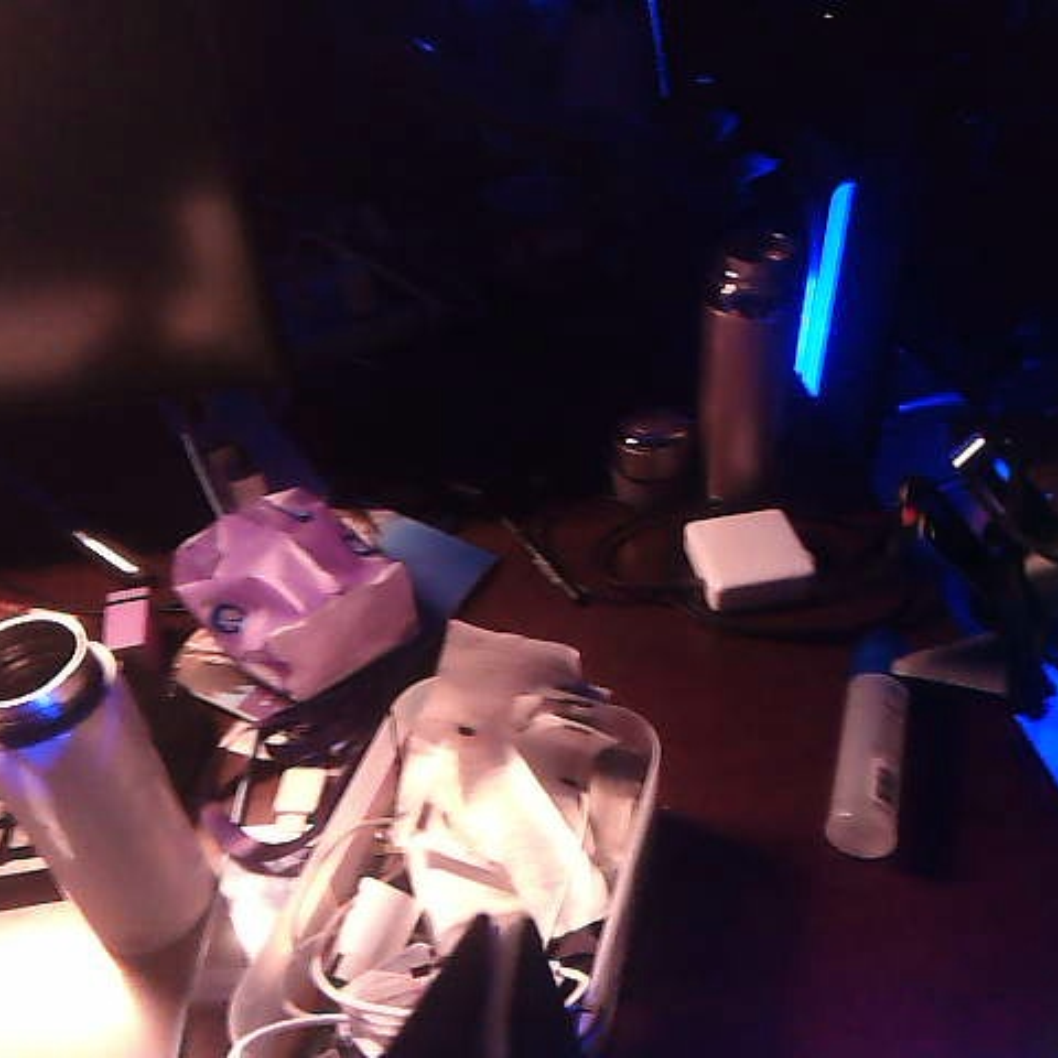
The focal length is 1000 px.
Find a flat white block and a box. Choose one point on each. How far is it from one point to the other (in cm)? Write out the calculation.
Flat white block: at (752, 558), depth ~ 73.4 cm
Box: at (638, 825), depth ~ 50.5 cm
Offset across the image ~ 15.9 cm
Depth offset = 73.4 - 50.5 = 22.9 cm
Distance = sqrt(offset across the image**2 + depth offset**2) = sqrt(15.9**2 + 22.9**2) = 27.9 cm
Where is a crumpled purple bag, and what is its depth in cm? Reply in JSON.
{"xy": [289, 587], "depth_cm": 63.3}
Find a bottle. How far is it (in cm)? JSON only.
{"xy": [867, 763], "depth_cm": 58.3}
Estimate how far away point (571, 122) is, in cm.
106.1
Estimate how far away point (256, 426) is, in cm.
81.7
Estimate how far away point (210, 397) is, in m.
0.80
